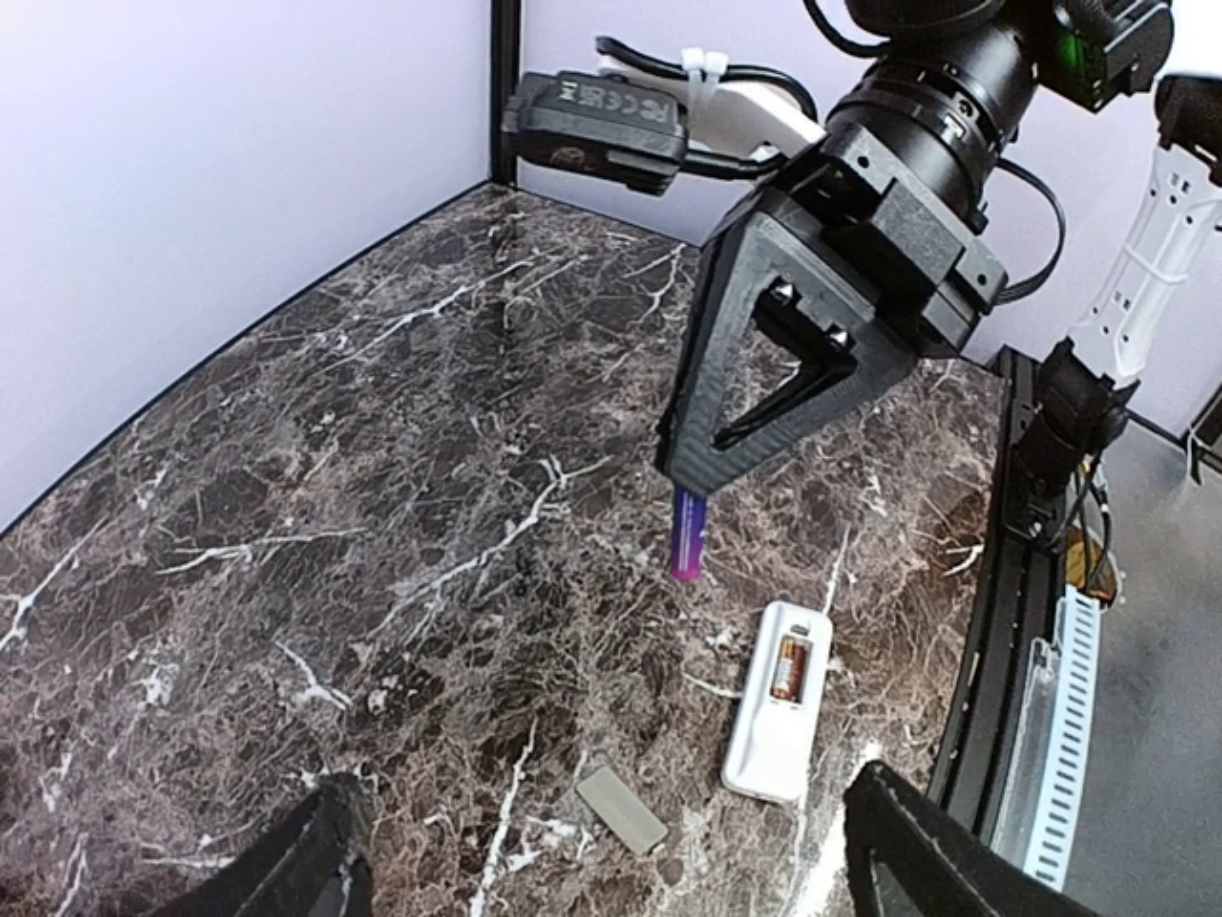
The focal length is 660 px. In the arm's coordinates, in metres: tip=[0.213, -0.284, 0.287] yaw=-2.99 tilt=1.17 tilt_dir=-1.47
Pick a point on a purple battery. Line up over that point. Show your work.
Purple battery: at (690, 507)
Spot straight below the gripper: (560, 914)
Error right in the picture ≈ 0.032 m
Error up in the picture ≈ 0.102 m
Picture right, in the arm's axes = (cos(yaw), sin(yaw)) = (cos(-2.99), sin(-2.99)) = (-0.989, -0.151)
Picture up, in the arm's axes = (-sin(yaw), cos(yaw)) = (0.151, -0.989)
Move = error right × picture right + error up × picture up = 0.032 × (-0.989, -0.151) + 0.102 × (0.151, -0.989) = (-0.016, -0.106) m
Target = tip + move = (0.213, -0.284) + (-0.016, -0.106) = (0.197, -0.390) m
Distance to move = √((-0.016)² + (-0.106)²) = 0.107 m
Lined up before moving (within 0.02 m)? 0.107 ≥ 0.02, so no
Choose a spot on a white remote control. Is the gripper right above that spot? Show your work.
White remote control: at (766, 765)
Spot straight below the gripper: (560, 914)
Error right in the picture ≈ 0.117 m
Error up in the picture ≈ 0.081 m
Picture right, in the arm's axes = (cos(yaw), sin(yaw)) = (cos(-2.99), sin(-2.99)) = (-0.989, -0.151)
Picture up, in the arm's axes = (-sin(yaw), cos(yaw)) = (0.151, -0.989)
Move = error right × picture right + error up × picture up = 0.117 × (-0.989, -0.151) + 0.081 × (0.151, -0.989) = (-0.103, -0.098) m
Target = tip + move = (0.213, -0.284) + (-0.103, -0.098) = (0.110, -0.382) m
Distance to move = √((-0.103)² + (-0.098)²) = 0.142 m
Lined up (within 0.02 m)? 0.142 ≥ 0.02, so no
